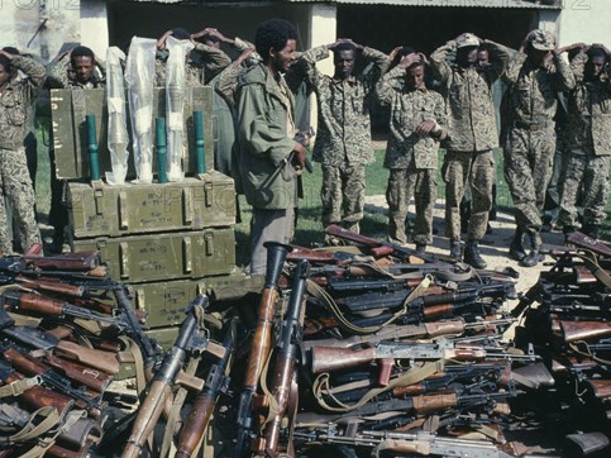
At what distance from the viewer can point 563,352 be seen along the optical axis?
228 inches

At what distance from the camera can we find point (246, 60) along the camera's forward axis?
951 centimetres

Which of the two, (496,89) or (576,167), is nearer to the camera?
(576,167)

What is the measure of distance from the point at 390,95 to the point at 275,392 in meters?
4.84

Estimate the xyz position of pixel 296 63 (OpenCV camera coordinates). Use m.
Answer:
(-0.09, -1.72, 9.15)

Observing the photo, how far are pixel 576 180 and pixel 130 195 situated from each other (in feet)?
17.5

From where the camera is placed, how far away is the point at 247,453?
4885mm

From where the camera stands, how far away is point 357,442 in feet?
16.5

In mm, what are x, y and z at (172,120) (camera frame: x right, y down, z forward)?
(-1093, -890, 7206)

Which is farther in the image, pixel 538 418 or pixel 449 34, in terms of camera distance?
pixel 449 34

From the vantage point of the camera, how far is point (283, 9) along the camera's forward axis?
1956 centimetres

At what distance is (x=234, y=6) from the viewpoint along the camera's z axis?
1885 centimetres

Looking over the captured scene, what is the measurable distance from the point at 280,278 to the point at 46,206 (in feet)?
21.3

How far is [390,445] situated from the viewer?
502 cm

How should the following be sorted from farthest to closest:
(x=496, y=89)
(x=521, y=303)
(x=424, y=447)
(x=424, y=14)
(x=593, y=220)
(x=424, y=14) > (x=496, y=89) > (x=593, y=220) > (x=521, y=303) > (x=424, y=447)

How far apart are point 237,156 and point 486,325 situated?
10.8 ft

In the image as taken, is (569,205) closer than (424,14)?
Yes

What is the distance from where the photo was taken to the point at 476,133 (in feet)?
30.5

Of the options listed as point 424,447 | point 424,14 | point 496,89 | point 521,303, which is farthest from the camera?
point 424,14

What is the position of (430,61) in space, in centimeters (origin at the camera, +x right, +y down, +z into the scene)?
(132, -177, 928)

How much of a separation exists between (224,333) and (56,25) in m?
14.1

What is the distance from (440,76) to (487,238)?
2442 millimetres

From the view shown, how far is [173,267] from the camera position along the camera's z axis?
23.3ft
